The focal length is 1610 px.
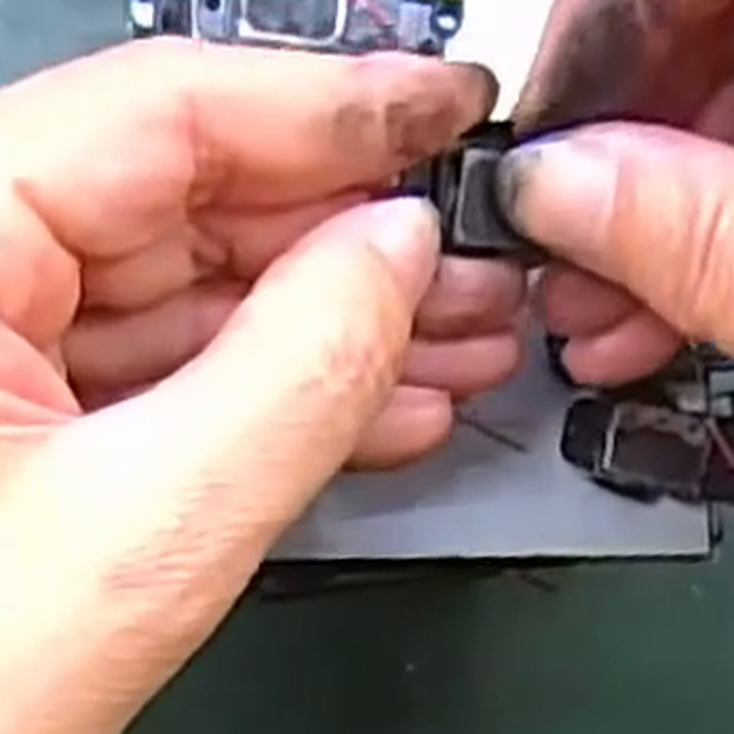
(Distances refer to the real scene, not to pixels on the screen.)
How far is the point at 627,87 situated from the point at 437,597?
0.470 feet

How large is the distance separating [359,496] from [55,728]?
88 mm

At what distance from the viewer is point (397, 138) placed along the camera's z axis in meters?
0.20

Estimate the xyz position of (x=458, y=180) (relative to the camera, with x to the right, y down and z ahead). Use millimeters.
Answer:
(11, -23, 209)

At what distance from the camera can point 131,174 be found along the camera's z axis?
179 millimetres

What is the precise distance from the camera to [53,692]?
0.554ft

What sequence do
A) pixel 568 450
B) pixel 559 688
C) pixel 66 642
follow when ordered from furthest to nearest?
pixel 559 688
pixel 568 450
pixel 66 642

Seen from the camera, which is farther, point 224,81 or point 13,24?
point 13,24

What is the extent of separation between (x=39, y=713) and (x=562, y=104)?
97mm

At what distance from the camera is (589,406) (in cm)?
25.3

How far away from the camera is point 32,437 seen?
6.83 inches

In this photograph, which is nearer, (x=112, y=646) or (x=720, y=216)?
(x=112, y=646)

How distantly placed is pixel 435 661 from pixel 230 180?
154 millimetres

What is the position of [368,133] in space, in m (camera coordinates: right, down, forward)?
(0.000, -0.027, 0.193)

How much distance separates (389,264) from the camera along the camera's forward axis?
0.20 metres

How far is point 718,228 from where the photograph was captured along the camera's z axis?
0.19 metres

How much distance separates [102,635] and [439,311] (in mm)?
67

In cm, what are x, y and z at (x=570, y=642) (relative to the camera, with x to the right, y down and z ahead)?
(4.1, 5.6, 32.5)

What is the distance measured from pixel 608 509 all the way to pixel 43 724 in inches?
4.48

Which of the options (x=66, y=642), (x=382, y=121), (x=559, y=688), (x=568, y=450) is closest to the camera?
(x=66, y=642)

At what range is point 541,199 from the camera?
20.6 centimetres

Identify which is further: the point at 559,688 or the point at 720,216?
the point at 559,688

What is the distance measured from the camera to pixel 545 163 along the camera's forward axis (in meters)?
0.20
